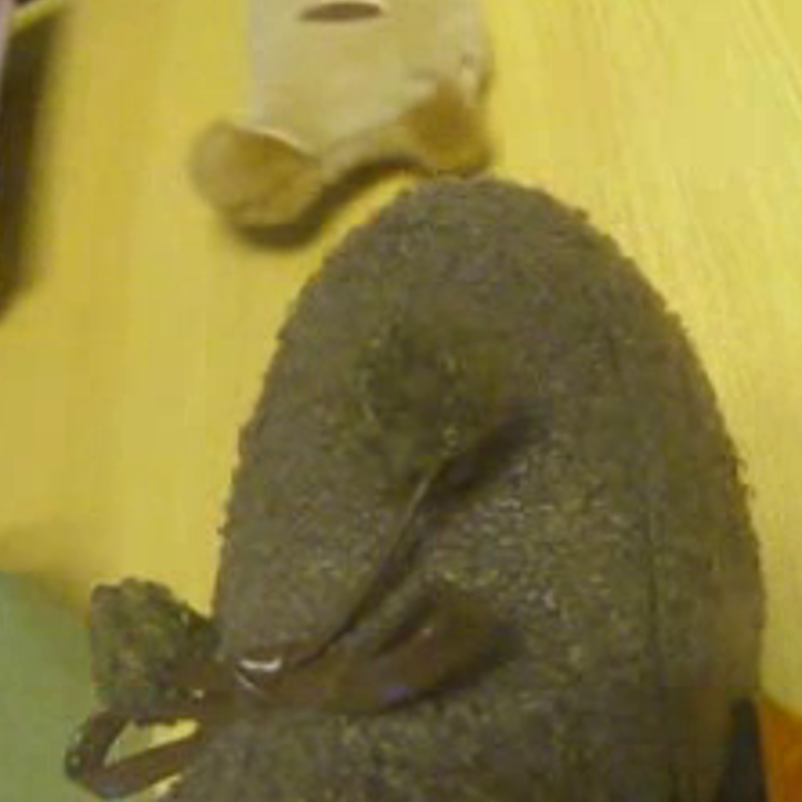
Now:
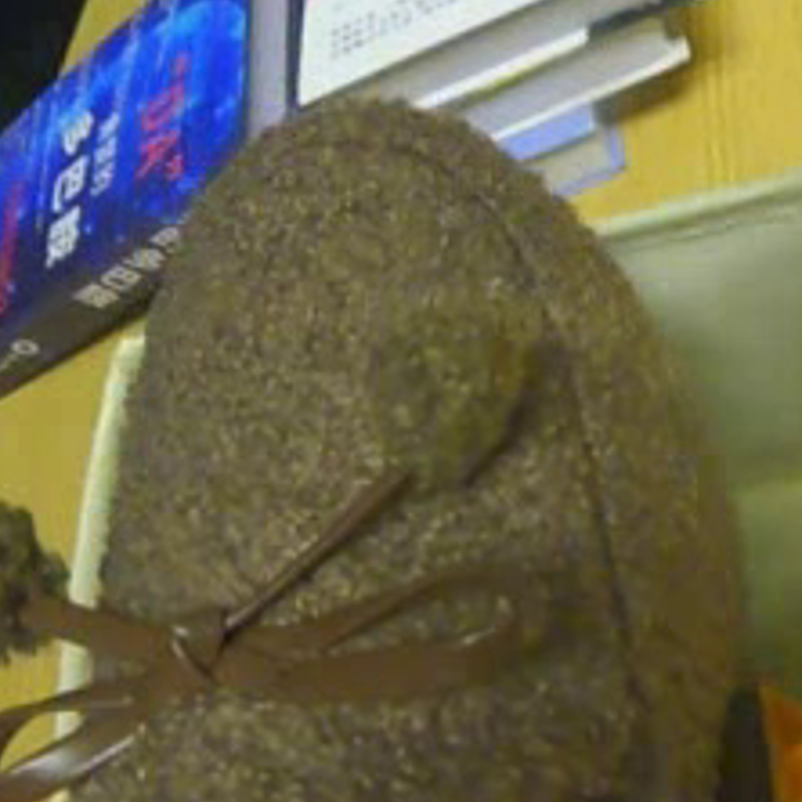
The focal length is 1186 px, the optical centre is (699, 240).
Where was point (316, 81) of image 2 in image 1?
out of view
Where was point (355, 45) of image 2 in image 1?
out of view
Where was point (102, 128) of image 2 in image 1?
out of view
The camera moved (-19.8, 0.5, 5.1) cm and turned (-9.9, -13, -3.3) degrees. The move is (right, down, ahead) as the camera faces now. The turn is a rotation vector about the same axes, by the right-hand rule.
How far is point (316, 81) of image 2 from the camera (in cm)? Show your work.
In image 1: out of view, so can't triangulate
Estimated depth ~ 40.8 cm
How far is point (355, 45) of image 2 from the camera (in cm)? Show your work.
In image 1: out of view, so can't triangulate
Estimated depth ~ 40.8 cm
